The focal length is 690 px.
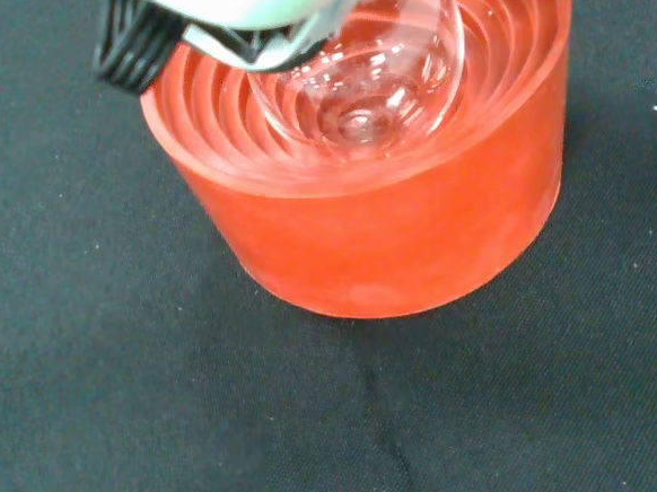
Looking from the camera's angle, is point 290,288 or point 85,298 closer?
point 290,288

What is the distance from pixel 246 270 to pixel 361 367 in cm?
4.2

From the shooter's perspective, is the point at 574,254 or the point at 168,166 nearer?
the point at 574,254

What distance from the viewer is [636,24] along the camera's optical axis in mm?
197

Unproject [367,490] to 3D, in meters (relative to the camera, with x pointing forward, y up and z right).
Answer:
(0.147, -0.052, 0.008)

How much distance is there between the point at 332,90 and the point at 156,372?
3.24 inches

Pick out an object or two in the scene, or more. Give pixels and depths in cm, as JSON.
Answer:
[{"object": "stand", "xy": [393, 217], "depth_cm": 13.2}]

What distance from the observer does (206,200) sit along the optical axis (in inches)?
5.84

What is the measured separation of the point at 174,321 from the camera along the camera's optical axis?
0.592 feet

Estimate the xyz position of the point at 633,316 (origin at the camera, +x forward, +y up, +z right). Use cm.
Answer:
(15.3, -1.6, 6.8)

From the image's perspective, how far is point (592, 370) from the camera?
14.9 cm

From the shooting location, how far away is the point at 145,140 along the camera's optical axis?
217mm

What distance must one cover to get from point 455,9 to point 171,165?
0.099 metres

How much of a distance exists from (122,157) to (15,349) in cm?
6.5

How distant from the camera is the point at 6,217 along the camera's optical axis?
0.212 m

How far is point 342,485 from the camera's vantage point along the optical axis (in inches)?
5.84

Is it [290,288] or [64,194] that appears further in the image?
[64,194]

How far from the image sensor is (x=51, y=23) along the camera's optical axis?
10.21 inches
